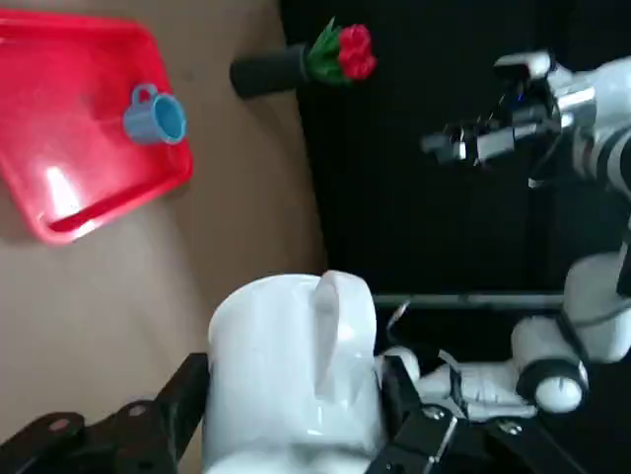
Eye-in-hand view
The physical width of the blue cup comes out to 93 millimeters.
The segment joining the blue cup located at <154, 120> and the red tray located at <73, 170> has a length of 139 millimeters.
